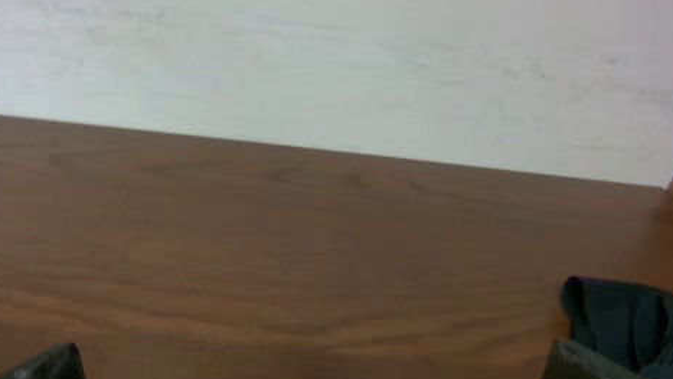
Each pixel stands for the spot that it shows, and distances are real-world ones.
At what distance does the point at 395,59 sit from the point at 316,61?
9.7 cm

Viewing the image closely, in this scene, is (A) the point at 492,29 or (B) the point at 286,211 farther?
(A) the point at 492,29

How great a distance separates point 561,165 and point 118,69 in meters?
0.593

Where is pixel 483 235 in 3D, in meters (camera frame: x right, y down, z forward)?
(0.150, 0.048, 0.488)

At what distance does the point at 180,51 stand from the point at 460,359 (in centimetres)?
45.9

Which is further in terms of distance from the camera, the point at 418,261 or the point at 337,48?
the point at 337,48

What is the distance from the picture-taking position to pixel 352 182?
0.551 metres

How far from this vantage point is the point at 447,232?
48.3 cm

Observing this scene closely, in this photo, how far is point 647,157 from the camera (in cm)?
66.0

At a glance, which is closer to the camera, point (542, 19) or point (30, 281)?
point (30, 281)

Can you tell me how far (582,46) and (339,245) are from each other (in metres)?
0.402

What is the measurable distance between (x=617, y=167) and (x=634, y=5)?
8.33 inches

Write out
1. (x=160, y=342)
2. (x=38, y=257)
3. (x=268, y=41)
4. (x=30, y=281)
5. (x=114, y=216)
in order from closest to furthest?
(x=160, y=342) → (x=30, y=281) → (x=38, y=257) → (x=114, y=216) → (x=268, y=41)

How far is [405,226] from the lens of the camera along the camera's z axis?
0.480 meters

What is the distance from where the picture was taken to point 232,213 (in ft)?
1.482

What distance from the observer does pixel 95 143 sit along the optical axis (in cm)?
54.0

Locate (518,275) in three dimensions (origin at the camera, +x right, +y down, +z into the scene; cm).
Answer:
(16.5, 8.0, 43.4)

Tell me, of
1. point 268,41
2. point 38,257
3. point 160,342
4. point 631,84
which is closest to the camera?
point 160,342

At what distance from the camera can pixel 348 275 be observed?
39.5 centimetres

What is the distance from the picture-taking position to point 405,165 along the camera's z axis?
0.617m

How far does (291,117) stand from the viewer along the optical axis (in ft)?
1.984

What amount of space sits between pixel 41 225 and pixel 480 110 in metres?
0.513

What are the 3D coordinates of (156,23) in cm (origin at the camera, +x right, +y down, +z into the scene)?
(-21.2, -19.5, 54.4)
